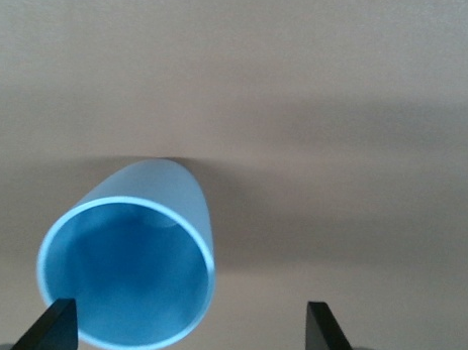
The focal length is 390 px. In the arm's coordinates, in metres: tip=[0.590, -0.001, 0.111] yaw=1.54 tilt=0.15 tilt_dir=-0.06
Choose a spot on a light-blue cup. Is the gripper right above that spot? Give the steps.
Light-blue cup: at (129, 252)
Where the gripper would land: (197, 284)
Gap right in the image ≈ -0.047 m
Gap up in the image ≈ -0.016 m (measured in the arm's xy plane; from this camera angle, the point appears above the landing spot)
Image right, in the arm's axes = (cos(yaw), sin(yaw)) = (cos(1.54), sin(1.54)) = (0.031, 1.000)
Image up, in the arm's axes = (-sin(yaw), cos(yaw)) = (-1.000, 0.031)
Move = gap right × image right + gap up × image up = -0.047 × (0.031, 1.000) + (-0.016) × (-1.000, 0.031) = (0.015, -0.047) m
Target = tip + move = (0.590, -0.001) + (0.015, -0.047) = (0.605, -0.048) m
Length of the move = √(0.015² + (-0.047)²) = 0.049 m
Lined up (within 0.02 m)? 0.049 ≥ 0.02, so no
